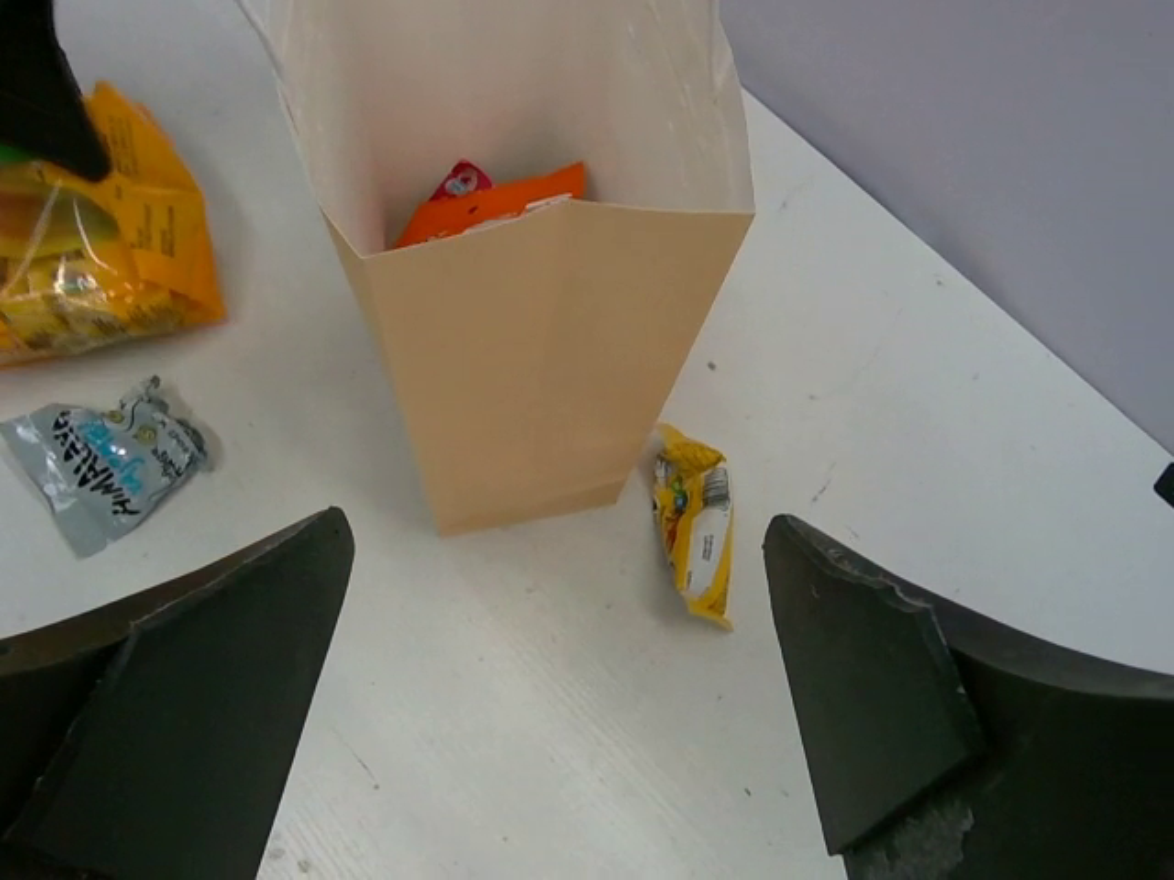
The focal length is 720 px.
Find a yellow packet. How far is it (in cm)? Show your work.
Position in the image: (690, 477)
Edges: (692, 440), (692, 613)
Span in pixels = 613 - 440 = 173 px
Real span ≈ 10.0 cm
Distance from the camera = focal length · real span / span in pixels = 720 · 10.0 / 173 = 41.6 cm
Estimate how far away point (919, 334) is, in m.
0.53
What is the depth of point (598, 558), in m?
0.44
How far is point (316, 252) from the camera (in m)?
0.49
